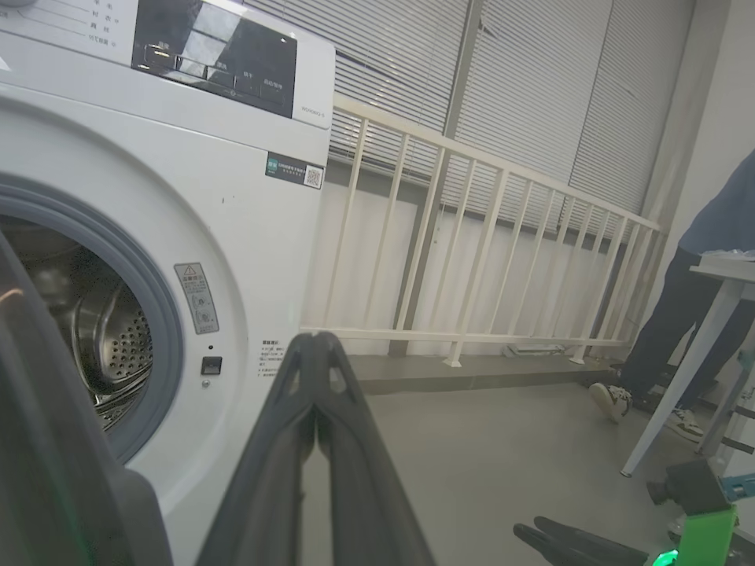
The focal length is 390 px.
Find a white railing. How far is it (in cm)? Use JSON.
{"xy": [593, 289], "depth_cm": 175.9}
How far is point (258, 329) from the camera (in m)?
0.427
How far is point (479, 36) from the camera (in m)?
1.307
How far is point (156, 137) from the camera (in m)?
0.334
